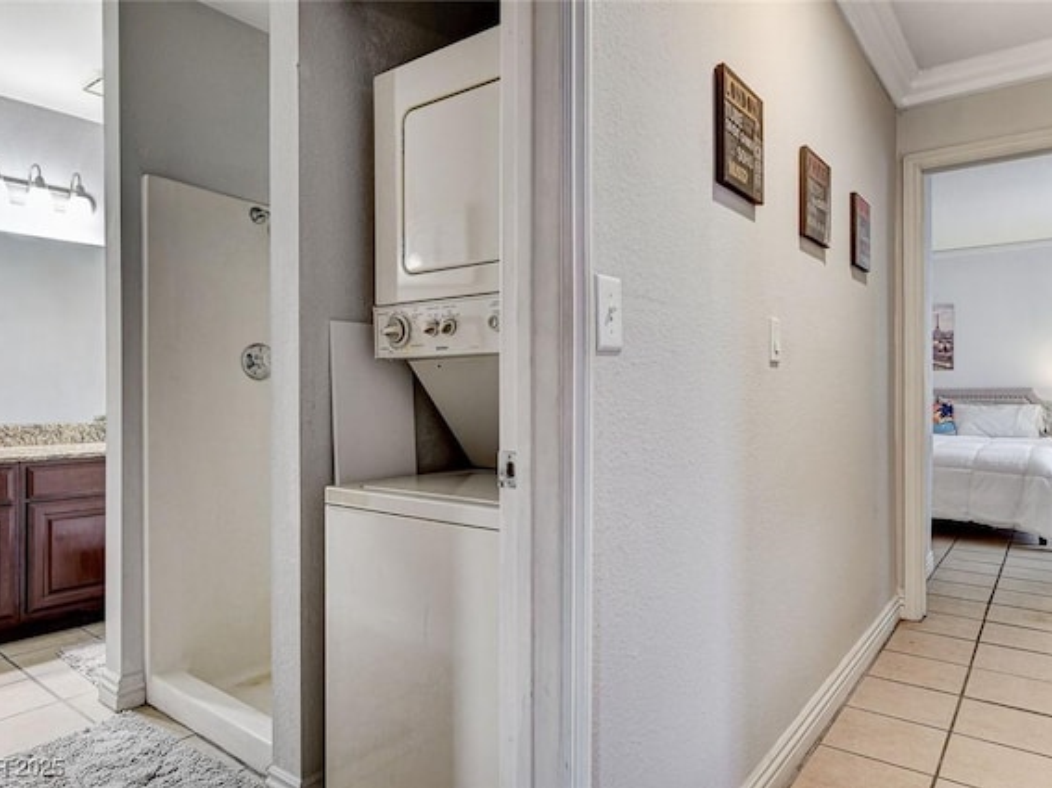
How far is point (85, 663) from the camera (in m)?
2.754
